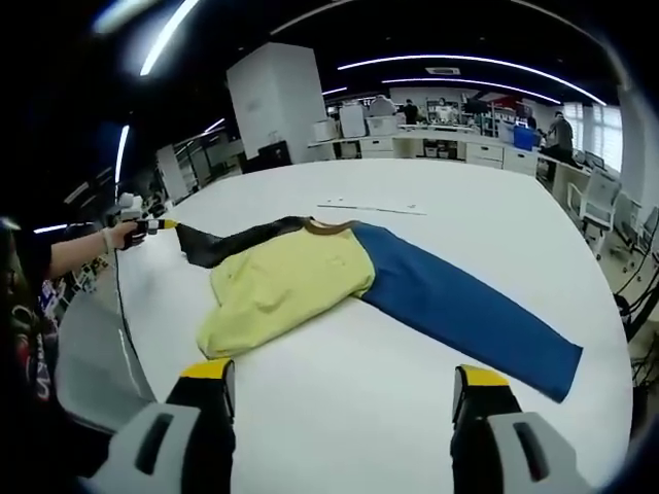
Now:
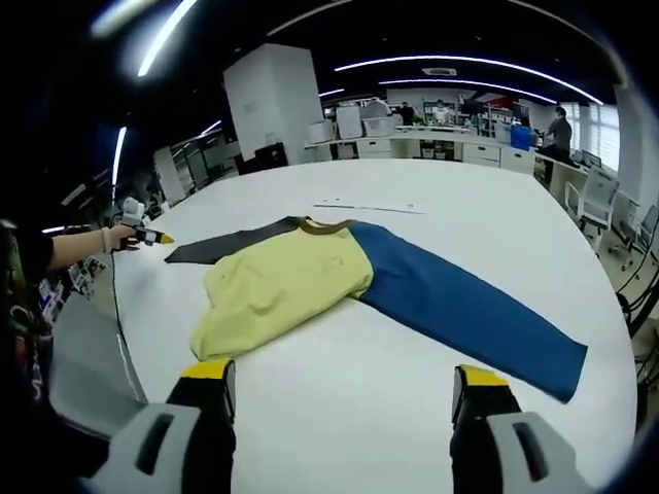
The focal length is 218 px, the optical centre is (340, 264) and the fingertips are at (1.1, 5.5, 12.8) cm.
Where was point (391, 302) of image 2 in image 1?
[392, 301]
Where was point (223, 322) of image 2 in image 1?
[229, 320]
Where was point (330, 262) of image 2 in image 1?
[333, 262]
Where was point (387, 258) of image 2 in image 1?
[389, 259]
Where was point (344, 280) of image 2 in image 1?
[347, 280]
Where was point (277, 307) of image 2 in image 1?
[282, 305]
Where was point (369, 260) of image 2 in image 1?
[371, 261]
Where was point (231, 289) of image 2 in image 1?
[237, 288]
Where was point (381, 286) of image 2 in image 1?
[383, 286]
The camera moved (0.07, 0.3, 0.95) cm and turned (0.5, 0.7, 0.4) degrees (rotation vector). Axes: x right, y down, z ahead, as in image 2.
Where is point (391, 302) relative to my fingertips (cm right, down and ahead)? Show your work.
In image 1: (392, 301)
Lens distortion: small
With the camera's turn undone = (392, 301) rotated by (-0.5, -0.7, -0.4) degrees = (390, 302)
Shift in x = 390 − 391 = -1 px, too small to triangulate
Depth ≈ 25.1 cm
Right of the camera ≈ 6.1 cm
Down from the camera ≈ 4.5 cm
Offset = (right, down, depth) − fingertips = (6.1, 4.5, 25.1) − (1.1, 5.5, 12.8) = (5.0, -1.0, 12.3) cm
Would closing now pinch that exact spot? no
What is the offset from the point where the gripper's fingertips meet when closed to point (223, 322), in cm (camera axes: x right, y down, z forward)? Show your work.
In image 1: (229, 320)
Lens distortion: too large to triangulate
Depth ≈ 22.3 cm
Right of the camera ≈ -13.8 cm
Down from the camera ≈ 6.9 cm
Offset = (right, down, depth) − fingertips = (-13.8, 6.9, 22.3) − (1.1, 5.5, 12.8) = (-14.9, 1.4, 9.5) cm
Would closing now pinch that exact spot? no
